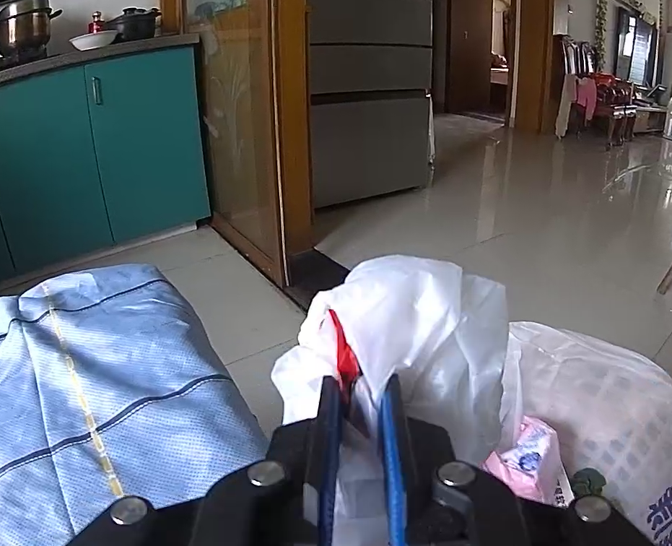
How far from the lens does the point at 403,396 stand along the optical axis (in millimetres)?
117

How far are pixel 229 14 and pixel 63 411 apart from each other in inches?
53.70

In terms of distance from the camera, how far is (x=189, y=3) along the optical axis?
1538 millimetres

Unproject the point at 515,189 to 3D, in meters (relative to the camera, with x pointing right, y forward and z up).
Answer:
(0.980, 2.281, 0.463)

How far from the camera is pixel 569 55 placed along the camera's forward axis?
349.6 centimetres

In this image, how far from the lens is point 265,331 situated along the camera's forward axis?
1182mm

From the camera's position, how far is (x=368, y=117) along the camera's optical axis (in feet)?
6.010

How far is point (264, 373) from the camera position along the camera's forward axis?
1.033 m

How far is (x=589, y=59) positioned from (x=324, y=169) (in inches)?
147.50

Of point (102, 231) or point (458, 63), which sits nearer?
point (102, 231)

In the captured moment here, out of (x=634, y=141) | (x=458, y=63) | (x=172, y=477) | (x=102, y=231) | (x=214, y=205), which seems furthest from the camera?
(x=458, y=63)

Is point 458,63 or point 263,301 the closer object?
point 263,301

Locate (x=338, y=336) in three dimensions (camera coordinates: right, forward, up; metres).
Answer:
(0.001, 0.125, -0.018)

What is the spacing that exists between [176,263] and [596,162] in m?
3.046

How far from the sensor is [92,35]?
128.2cm

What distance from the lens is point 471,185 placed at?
7.600 feet

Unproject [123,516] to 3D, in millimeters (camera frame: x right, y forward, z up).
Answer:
(-38, 64, -43)

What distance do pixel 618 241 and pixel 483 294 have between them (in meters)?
1.969

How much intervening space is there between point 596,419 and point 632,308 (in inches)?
46.29

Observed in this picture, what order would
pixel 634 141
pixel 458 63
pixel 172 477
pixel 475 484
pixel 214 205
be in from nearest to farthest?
pixel 475 484
pixel 172 477
pixel 214 205
pixel 634 141
pixel 458 63

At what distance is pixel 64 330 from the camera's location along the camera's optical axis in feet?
1.096

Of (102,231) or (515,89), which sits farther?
(515,89)

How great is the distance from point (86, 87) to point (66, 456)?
151.3 cm
